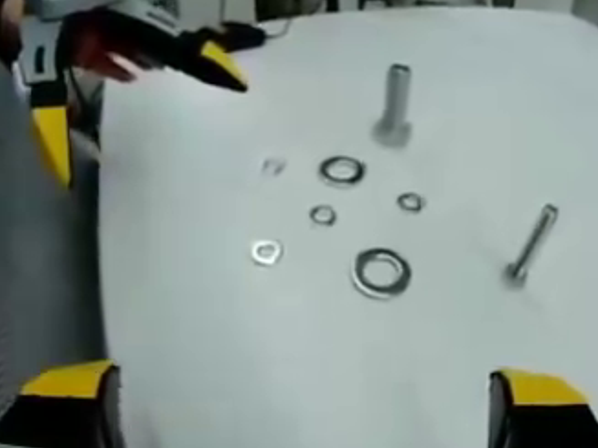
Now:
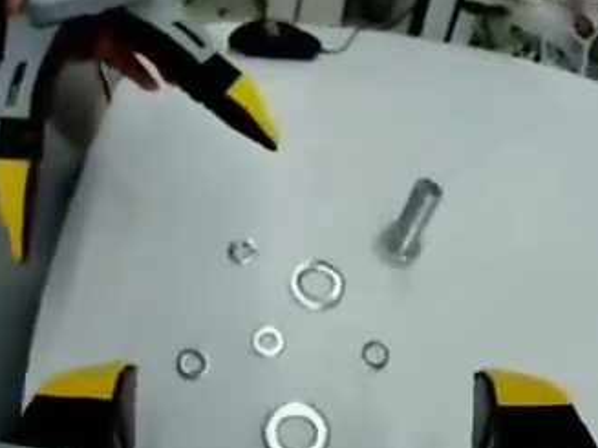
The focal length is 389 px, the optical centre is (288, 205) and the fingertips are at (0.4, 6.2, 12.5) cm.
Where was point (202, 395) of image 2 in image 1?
[284, 268]
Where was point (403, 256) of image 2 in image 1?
[399, 134]
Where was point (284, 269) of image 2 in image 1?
[310, 168]
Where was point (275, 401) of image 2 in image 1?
[348, 253]
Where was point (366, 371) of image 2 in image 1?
[410, 214]
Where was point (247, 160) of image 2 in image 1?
[241, 112]
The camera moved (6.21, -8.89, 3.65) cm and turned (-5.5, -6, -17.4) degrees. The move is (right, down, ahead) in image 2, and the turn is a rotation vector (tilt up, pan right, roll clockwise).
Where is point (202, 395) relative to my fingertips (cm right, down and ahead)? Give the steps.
In image 1: (284, 268)
Lens distortion: too large to triangulate
Estimated depth ~ 19.7 cm
Right of the camera ~ -4.9 cm
Down from the camera ~ 10.7 cm
Offset = (right, down, depth) - fingertips = (-4.9, 10.7, 19.7) - (0.4, 6.2, 12.5) = (-5.3, 4.5, 7.2) cm
If I closed now, would that point be between the fingertips? no
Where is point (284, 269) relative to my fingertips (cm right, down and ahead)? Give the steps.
In image 1: (310, 168)
Lens distortion: small
Without the rotation = (310, 168) rotated by (5.5, 6, 17.4) degrees = (367, 144)
Disparity in y = 144 - 269 = -125 px
Pixels from centre = 144 - 205 = -61 px
Depth = (focal length * move down - pixels from centre * move ahead) / disparity = (389 * (-8.89) - (-61) * 3.65) / (-125) = (-3458.21 - (-222.65)) / (-125) = -3235.56 / (-125) = 25.9 cm
Right of the camera = (x - centre x) * depth / focal length = (284 - 288) * 25.9 / 389 = -0.3 cm
Down from the camera = (y - centre y) * depth / focal length = (269 - 205) * 25.9 / 389 = 4.3 cm
Offset = (right, down, depth) - fingertips = (-0.3, 4.3, 25.9) - (0.4, 6.2, 12.5) = (-0.7, -1.9, 13.4) cm
If I closed now, would that point be between the fingertips? no
